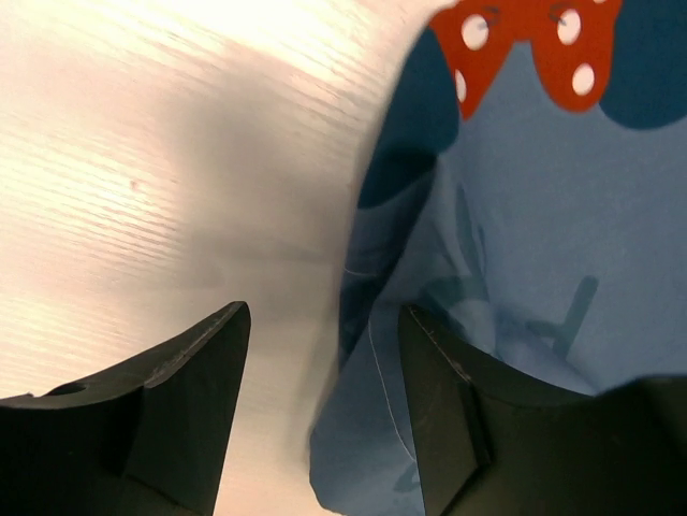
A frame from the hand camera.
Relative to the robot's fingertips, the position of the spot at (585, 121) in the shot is higher.
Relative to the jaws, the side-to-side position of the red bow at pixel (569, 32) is 8.6 centimetres right.
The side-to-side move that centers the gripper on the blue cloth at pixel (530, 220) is 8.3 centimetres right.
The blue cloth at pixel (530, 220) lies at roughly 17.0 centimetres from the camera.
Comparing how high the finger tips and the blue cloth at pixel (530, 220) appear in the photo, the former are lower.
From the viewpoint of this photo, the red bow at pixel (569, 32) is 14.6 centimetres away.
